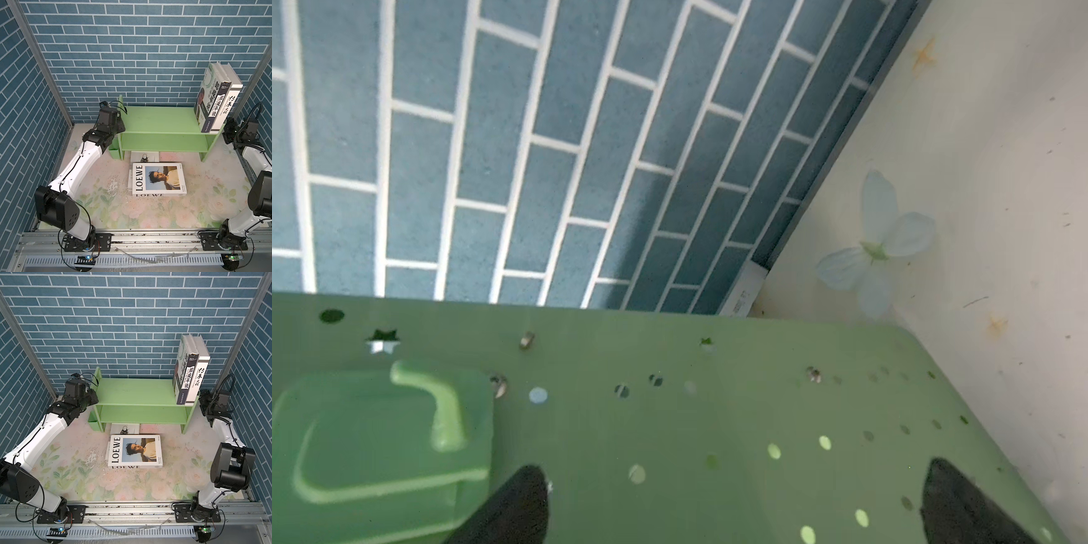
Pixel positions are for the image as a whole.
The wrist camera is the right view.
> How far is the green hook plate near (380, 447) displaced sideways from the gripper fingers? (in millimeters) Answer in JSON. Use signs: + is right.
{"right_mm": -91}
